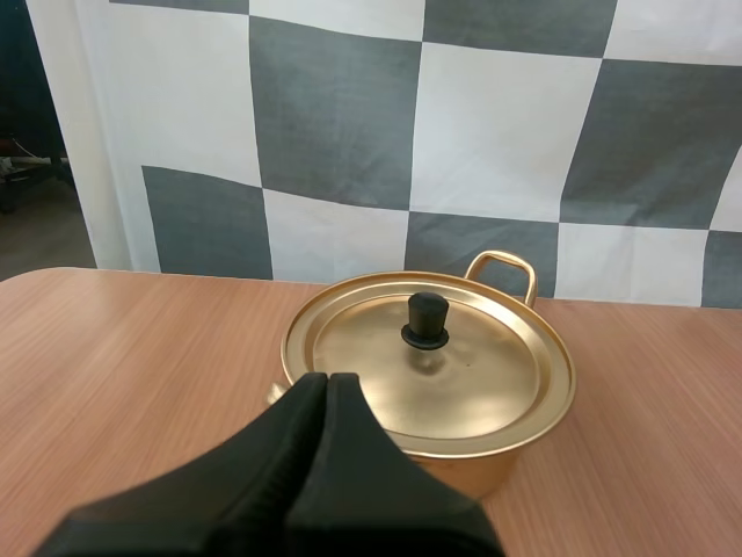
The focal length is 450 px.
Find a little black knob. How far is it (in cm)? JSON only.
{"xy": [424, 320], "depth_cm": 25.5}
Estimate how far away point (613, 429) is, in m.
0.311
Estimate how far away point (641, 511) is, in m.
0.258
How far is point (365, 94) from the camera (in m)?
0.421
